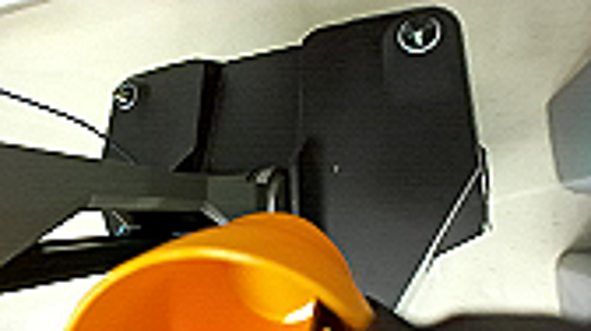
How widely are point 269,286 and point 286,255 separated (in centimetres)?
7.3

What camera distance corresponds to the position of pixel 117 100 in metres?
0.627

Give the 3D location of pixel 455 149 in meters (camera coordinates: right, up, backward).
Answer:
(0.199, 0.019, -0.394)

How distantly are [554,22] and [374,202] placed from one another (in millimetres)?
585

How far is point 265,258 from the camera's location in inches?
3.91

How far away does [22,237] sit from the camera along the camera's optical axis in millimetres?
161

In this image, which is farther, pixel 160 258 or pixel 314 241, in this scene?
pixel 314 241

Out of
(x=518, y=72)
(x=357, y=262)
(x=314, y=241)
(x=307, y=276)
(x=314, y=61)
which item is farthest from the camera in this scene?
(x=518, y=72)

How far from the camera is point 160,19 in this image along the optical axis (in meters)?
1.014

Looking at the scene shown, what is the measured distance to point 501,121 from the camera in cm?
64.3

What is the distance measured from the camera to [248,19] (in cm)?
89.4

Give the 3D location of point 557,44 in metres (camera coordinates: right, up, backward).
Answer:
(0.524, 0.242, -0.632)

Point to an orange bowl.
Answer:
(223, 276)

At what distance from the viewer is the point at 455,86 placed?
410mm

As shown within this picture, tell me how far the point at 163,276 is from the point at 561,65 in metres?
0.797

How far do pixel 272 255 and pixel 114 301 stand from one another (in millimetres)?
62

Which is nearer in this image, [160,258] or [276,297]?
[160,258]

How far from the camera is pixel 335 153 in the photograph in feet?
1.456
